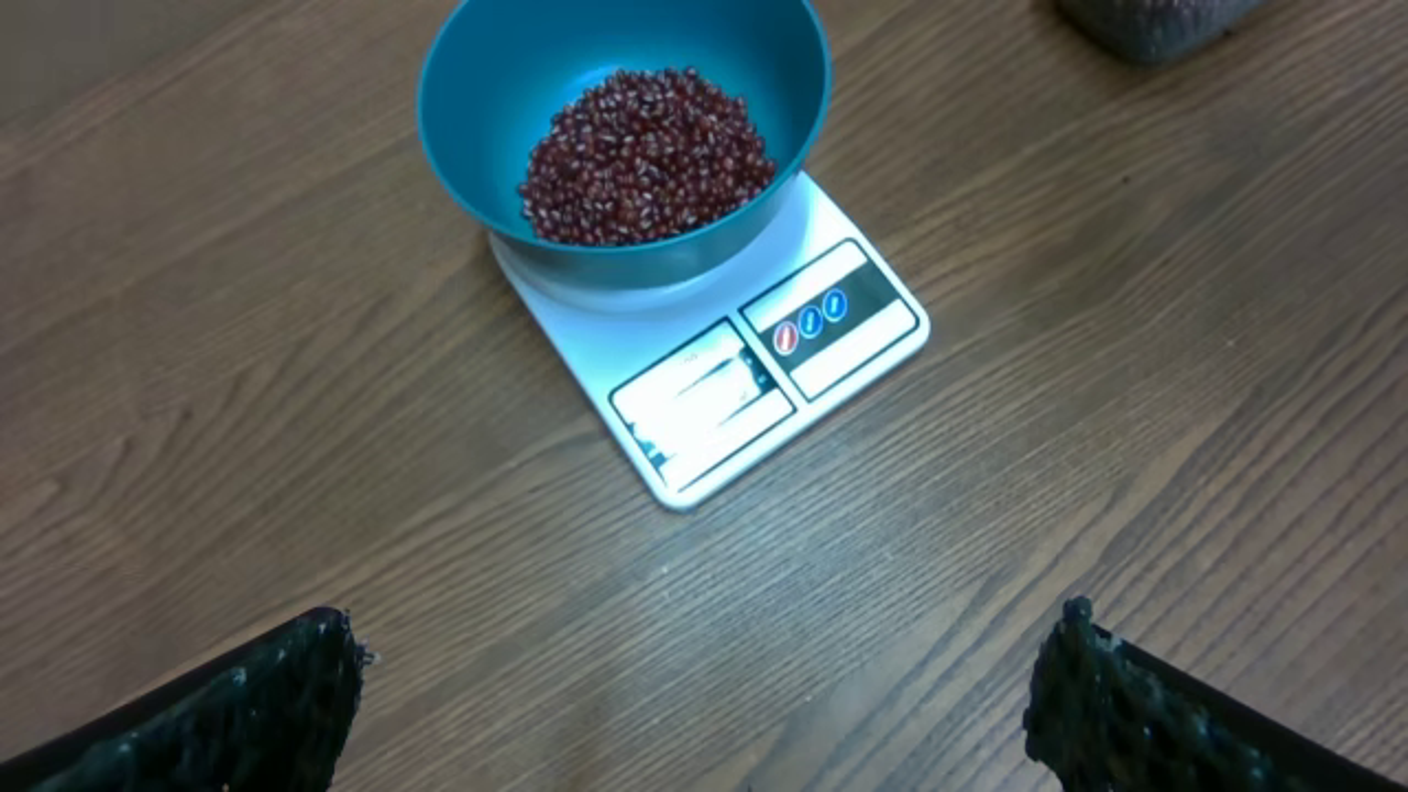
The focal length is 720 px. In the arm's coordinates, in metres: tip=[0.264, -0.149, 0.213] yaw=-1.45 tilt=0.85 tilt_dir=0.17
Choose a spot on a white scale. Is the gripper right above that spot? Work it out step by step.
White scale: at (716, 359)
Going straight down, the gripper lands at: (733, 678)
Error right in the image ≈ -0.006 m
Error up in the image ≈ 0.136 m
Image right, in the arm's axes = (cos(yaw), sin(yaw)) = (cos(-1.45), sin(-1.45)) = (0.121, -0.993)
Image up, in the arm's axes = (-sin(yaw), cos(yaw)) = (0.993, 0.121)
Move = error right × image right + error up × image up = -0.006 × (0.121, -0.993) + 0.136 × (0.993, 0.121) = (0.134, 0.022) m
Target = tip + move = (0.264, -0.149) + (0.134, 0.022) = (0.398, -0.127) m
Distance to move = √(0.134² + 0.022²) = 0.136 m
Lined up (within 0.02 m)? 0.136 ≥ 0.02, so no
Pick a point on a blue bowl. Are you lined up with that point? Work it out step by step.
Blue bowl: at (524, 51)
Going straight down, the gripper lands at: (733, 678)
Error right in the image ≈ -0.093 m
Error up in the image ≈ 0.272 m
Image right, in the arm's axes = (cos(yaw), sin(yaw)) = (cos(-1.45), sin(-1.45)) = (0.121, -0.993)
Image up, in the arm's axes = (-sin(yaw), cos(yaw)) = (0.993, 0.121)
Move = error right × image right + error up × image up = -0.093 × (0.121, -0.993) + 0.272 × (0.993, 0.121) = (0.259, 0.125) m
Target = tip + move = (0.264, -0.149) + (0.259, 0.125) = (0.523, -0.024) m
Distance to move = √(0.259² + 0.125²) = 0.288 m
Lined up (within 0.02 m)? 0.288 ≥ 0.02, so no
